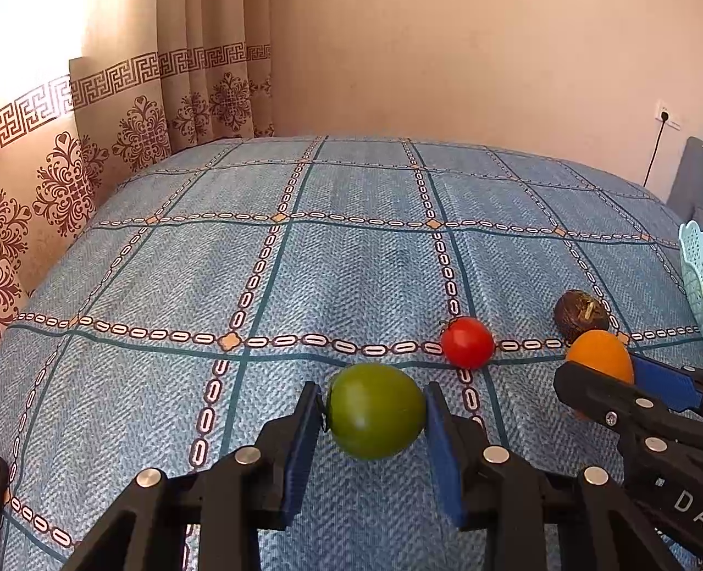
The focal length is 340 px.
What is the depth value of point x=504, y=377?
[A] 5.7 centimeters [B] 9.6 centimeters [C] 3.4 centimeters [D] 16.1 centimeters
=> D
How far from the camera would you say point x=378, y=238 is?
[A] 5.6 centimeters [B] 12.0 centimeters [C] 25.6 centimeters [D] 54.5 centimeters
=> C
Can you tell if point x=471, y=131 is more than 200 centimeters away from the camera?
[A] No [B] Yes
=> A
